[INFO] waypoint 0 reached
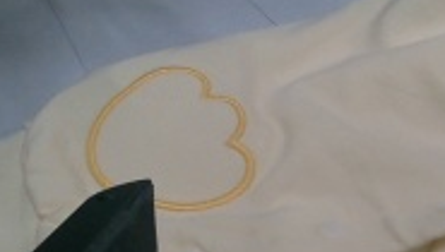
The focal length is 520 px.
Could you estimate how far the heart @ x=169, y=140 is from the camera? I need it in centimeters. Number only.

19

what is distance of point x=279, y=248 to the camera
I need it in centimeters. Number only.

15

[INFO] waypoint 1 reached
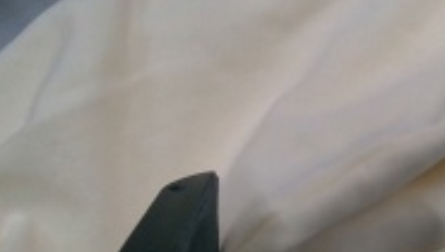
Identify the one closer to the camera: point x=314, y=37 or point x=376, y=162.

point x=376, y=162

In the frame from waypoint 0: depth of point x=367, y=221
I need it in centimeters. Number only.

16

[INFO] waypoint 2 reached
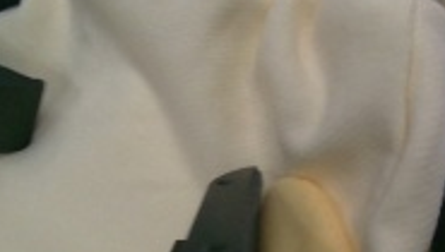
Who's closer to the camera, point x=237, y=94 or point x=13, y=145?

point x=237, y=94

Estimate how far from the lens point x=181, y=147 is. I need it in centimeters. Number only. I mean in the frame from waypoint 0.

19

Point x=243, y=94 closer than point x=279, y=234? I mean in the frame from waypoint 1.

No.

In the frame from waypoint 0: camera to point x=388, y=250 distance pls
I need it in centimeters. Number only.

15

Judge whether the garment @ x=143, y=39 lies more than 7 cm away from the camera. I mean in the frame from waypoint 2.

Yes.

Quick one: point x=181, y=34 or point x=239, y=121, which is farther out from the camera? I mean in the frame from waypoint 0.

point x=181, y=34

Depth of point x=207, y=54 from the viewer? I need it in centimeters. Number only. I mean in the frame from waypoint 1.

16

